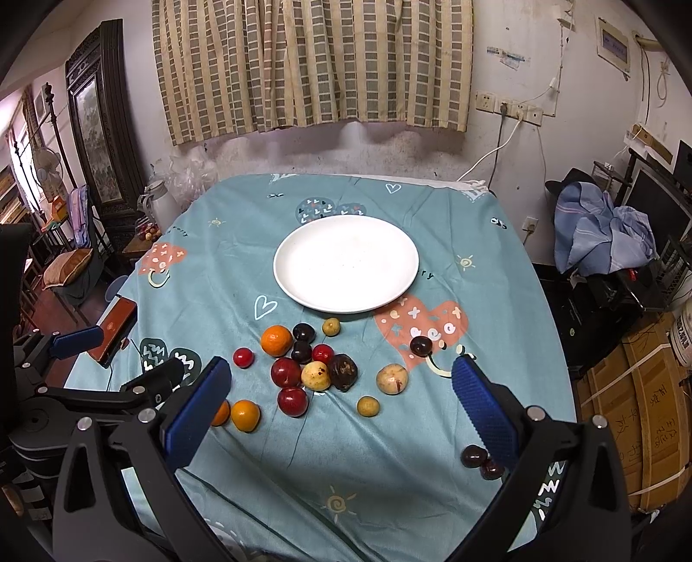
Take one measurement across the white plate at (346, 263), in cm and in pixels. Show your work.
Actual size ~ 25.8 cm
Edges: (273, 264), (419, 264)
Apparent size = 419 - 273 = 146 px
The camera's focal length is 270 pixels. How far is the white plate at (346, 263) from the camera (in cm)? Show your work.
Depth = focal length * actual size / apparent size = 270 * 25.8 / 146 = 47.7 cm
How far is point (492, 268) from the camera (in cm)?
45.2
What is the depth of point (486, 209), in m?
0.59
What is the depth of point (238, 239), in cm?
57.4
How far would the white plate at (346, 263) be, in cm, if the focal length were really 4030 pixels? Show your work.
Depth = focal length * actual size / apparent size = 4030 * 25.8 / 146 = 712.2 cm
